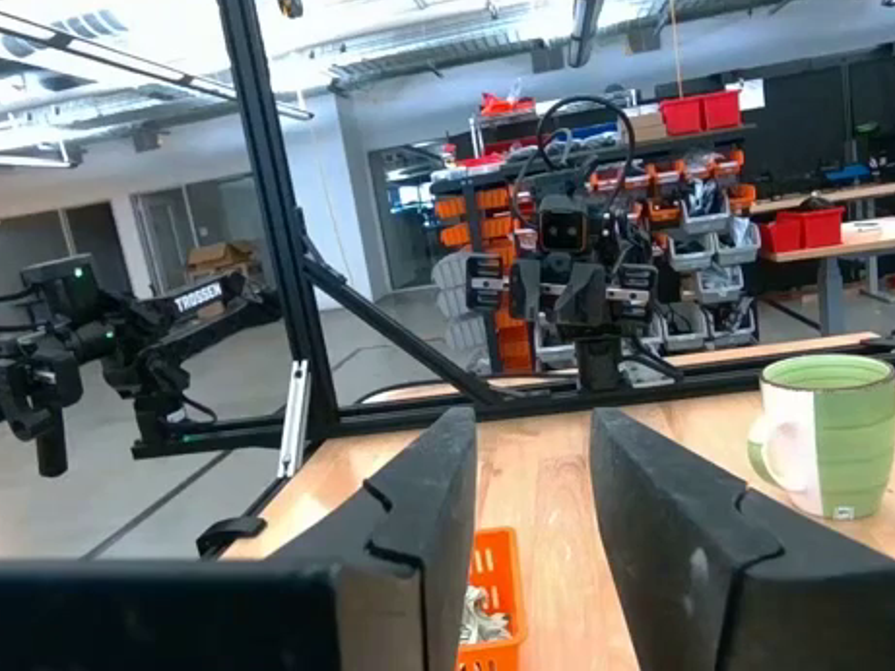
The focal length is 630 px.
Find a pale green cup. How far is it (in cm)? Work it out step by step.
Pixel: (822, 445)
Endpoints: (753, 431), (894, 440)
Apparent span = √((894 − 753)² + (440 − 431)²) = 141 px
Actual span ≈ 9.4 cm
Depth = focal length × actual span / apparent span = 630 × 9.4 / 141 = 42.0 cm
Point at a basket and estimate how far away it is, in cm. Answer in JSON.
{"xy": [494, 553], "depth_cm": 40.3}
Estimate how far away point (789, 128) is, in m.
4.098
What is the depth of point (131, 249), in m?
5.028
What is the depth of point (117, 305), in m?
0.782
